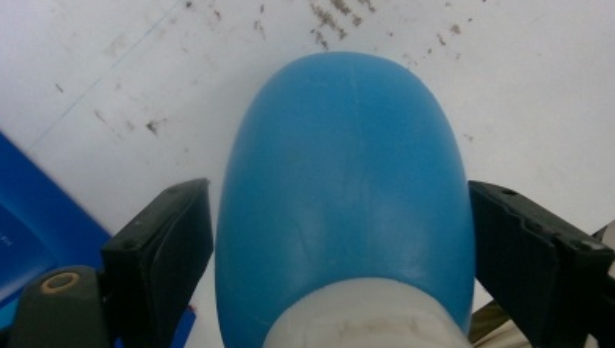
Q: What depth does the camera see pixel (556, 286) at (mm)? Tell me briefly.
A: Along the camera's viewing axis, pixel (556, 286) is 68 mm out.
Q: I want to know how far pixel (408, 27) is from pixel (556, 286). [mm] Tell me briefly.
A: Measured point to point, pixel (408, 27) and pixel (556, 286) are 177 mm apart.
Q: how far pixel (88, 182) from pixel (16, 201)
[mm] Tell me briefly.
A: distance from pixel (88, 182) to pixel (16, 201) is roughly 40 mm
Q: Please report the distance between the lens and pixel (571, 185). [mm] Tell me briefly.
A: The camera is separated from pixel (571, 185) by 242 mm.
